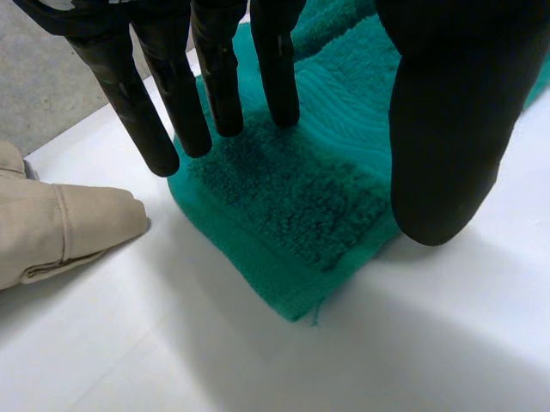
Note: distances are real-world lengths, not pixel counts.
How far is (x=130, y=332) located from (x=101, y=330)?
0.60 inches

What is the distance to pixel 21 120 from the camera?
51.7 centimetres

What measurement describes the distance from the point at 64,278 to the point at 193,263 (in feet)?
0.244

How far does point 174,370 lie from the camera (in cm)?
12.0

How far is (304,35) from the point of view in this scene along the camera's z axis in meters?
0.247

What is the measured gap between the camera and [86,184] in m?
0.287

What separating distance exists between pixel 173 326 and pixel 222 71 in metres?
0.103

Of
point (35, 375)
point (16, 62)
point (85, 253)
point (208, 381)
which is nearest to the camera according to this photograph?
point (208, 381)

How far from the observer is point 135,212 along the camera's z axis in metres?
0.179

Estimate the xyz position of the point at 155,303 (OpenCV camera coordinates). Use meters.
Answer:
(-0.051, 0.040, 0.144)

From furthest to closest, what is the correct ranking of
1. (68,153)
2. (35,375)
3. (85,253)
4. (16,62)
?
(16,62)
(68,153)
(85,253)
(35,375)

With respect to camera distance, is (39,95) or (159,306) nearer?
(159,306)

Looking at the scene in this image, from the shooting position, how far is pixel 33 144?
0.534m

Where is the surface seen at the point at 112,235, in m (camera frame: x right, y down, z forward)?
(-0.084, 0.014, 0.171)

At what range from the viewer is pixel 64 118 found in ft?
1.804

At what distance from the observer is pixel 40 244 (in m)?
0.151

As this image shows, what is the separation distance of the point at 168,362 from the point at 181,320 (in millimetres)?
16

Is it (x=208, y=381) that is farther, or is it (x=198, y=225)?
(x=198, y=225)

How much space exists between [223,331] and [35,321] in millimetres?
99

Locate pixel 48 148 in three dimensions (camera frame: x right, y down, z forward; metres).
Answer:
(-0.335, -0.090, 0.493)

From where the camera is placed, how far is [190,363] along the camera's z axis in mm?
120

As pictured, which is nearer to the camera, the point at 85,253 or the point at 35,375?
the point at 35,375

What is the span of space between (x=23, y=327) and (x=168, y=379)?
88mm
